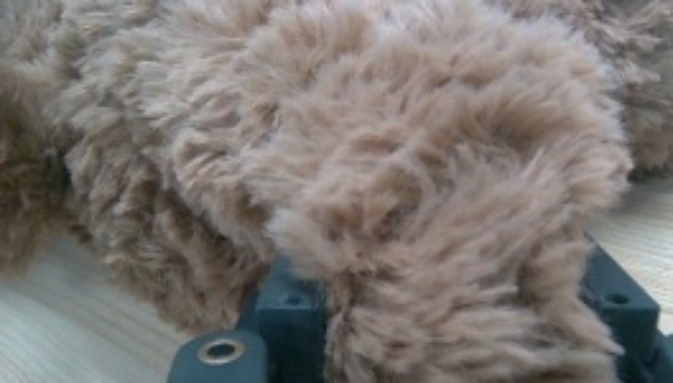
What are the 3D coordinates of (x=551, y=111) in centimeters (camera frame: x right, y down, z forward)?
(3.1, -1.2, 7.9)

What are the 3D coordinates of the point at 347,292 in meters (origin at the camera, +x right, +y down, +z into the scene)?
(0.002, 0.014, 0.075)

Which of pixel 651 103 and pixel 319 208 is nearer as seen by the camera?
pixel 319 208

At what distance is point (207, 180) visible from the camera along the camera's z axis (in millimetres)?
92

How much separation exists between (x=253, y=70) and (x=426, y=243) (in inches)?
1.74

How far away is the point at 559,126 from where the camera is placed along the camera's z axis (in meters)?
0.078

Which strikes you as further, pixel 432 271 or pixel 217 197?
pixel 217 197

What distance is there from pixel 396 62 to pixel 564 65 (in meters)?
0.026

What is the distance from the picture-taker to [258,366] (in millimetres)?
68

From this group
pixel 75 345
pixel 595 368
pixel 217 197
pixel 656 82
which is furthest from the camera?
pixel 75 345

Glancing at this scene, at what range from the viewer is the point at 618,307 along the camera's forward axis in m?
0.071

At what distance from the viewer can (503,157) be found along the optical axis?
0.255 ft

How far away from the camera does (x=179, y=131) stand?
0.098m

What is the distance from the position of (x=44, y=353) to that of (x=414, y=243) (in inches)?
8.42

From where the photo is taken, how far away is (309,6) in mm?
101

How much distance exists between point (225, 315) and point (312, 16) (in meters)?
0.059

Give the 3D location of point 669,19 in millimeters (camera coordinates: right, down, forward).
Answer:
(94, -49, 152)

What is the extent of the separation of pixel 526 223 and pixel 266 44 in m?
0.054

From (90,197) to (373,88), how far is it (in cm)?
7.5

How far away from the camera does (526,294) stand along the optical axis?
0.231 feet

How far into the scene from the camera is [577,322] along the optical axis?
0.068 meters

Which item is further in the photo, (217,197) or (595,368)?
(217,197)

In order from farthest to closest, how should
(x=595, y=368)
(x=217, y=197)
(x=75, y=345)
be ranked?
(x=75, y=345)
(x=217, y=197)
(x=595, y=368)
